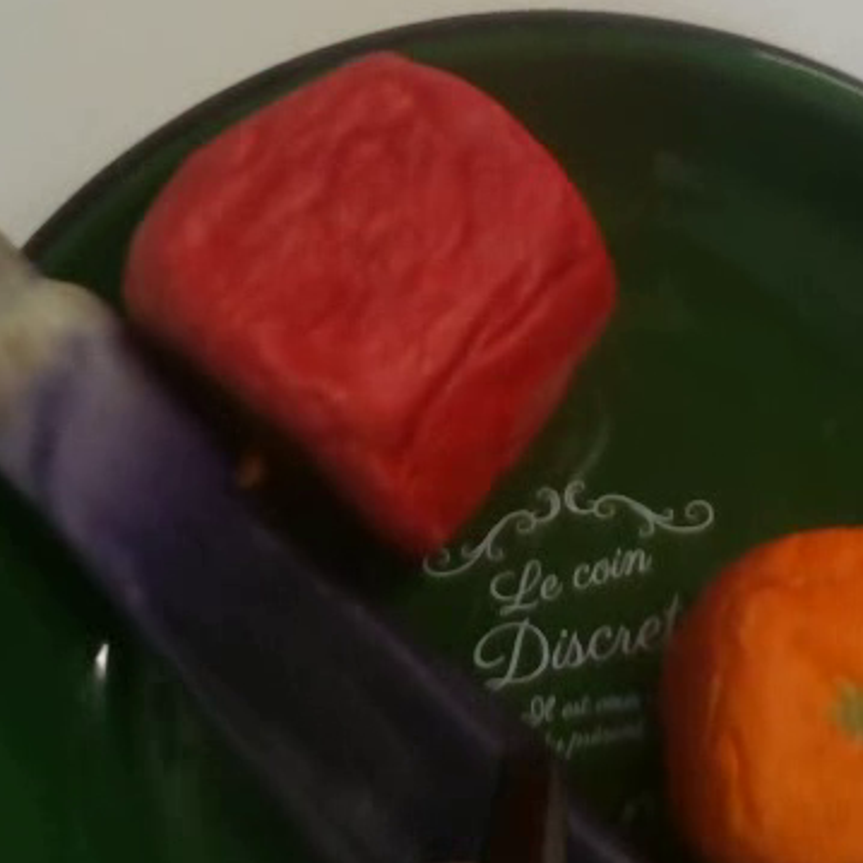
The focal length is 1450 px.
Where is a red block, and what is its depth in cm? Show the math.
Position in the image: (373, 258)
Opposite edges: (225, 134), (549, 413)
Span in pixels = sqrt((549 - 225)^2 + (413 - 134)^2) = 428 px
Actual span: about 6.5 cm
Depth = focal length * actual span / span in pixels = 1450 * 6.5 / 428 = 22.0 cm
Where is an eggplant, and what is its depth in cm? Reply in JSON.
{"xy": [378, 746], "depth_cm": 21.8}
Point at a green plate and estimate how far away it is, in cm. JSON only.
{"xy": [859, 335], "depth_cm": 26.7}
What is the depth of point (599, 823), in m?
0.22
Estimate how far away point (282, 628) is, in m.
0.22
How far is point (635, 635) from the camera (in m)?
0.26
